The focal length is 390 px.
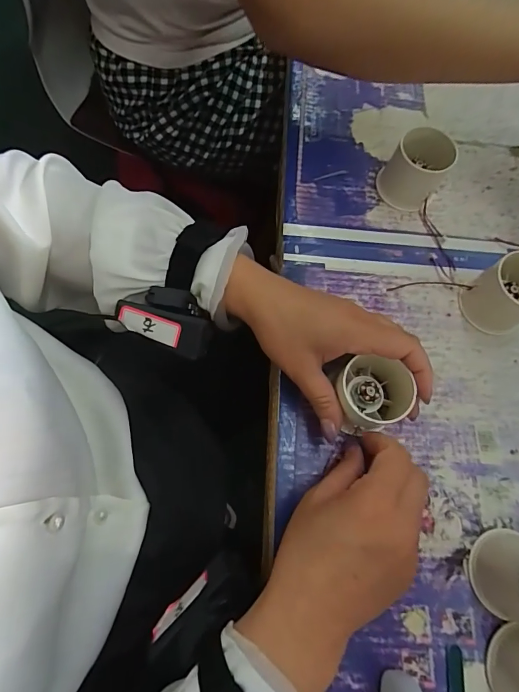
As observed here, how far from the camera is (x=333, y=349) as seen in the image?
0.266m

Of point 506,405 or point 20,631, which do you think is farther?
point 506,405

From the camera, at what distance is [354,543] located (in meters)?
0.215

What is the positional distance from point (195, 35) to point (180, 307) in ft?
1.392

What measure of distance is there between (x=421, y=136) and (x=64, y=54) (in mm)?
629

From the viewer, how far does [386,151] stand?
15.36 inches

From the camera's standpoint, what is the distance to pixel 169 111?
1.734 ft

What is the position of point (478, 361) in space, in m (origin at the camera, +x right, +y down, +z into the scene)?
(0.183, 0.013, 0.331)

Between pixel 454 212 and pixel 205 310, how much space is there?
26.5 centimetres

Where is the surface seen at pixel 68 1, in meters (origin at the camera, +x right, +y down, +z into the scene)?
(-0.305, -0.551, 0.611)

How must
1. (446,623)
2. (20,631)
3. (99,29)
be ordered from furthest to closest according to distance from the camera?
(99,29) > (446,623) > (20,631)

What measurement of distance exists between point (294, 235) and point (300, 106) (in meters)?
0.160

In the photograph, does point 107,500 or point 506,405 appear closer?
point 107,500

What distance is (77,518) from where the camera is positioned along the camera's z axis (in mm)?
241

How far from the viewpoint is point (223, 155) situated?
1.895ft

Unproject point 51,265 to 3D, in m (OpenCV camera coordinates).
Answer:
(-0.164, -0.064, 0.306)

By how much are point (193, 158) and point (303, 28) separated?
0.293m

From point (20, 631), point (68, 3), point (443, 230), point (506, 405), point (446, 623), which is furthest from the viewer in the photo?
point (68, 3)

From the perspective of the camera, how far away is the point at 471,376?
0.327 meters

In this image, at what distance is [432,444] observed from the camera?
308mm

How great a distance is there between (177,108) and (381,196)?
1.078 ft

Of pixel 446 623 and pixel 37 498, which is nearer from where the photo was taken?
pixel 37 498

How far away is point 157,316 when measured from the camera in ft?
0.917
